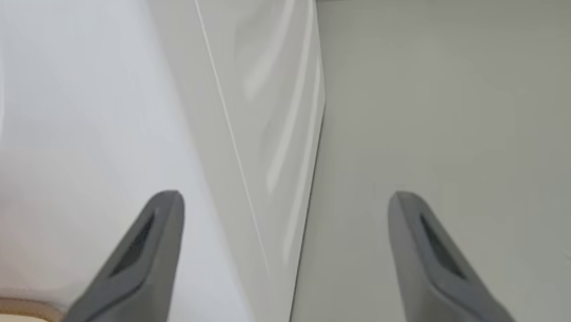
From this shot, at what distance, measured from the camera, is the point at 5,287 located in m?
0.398

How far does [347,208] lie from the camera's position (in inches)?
24.40

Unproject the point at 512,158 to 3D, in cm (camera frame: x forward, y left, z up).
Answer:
(64.4, -27.8, 0.2)

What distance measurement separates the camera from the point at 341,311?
20.48 inches

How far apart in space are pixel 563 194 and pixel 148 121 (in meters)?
0.512

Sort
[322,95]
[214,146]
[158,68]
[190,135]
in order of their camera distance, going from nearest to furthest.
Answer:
[158,68]
[190,135]
[214,146]
[322,95]

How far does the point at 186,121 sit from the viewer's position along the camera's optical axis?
0.851 ft

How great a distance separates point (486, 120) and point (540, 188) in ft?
0.434

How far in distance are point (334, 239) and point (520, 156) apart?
0.259m

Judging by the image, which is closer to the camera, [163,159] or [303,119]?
[163,159]

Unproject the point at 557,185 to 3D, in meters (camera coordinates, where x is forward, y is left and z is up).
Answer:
(0.603, -0.312, -0.028)

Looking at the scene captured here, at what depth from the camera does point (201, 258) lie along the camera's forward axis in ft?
1.085

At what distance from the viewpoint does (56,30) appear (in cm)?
22.8

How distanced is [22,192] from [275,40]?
0.236 m

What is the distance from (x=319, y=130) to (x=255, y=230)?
0.344 metres

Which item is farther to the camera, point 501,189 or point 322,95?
point 322,95

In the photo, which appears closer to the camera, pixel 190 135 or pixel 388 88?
pixel 190 135

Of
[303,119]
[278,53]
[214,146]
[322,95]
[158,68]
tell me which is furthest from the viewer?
[322,95]

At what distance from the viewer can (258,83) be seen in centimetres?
38.6

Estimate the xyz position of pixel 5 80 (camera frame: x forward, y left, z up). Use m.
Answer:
(0.253, 0.140, 0.040)

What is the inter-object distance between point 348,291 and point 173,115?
34.6 cm

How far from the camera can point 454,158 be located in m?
0.657

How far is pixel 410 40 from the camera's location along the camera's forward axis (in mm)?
873
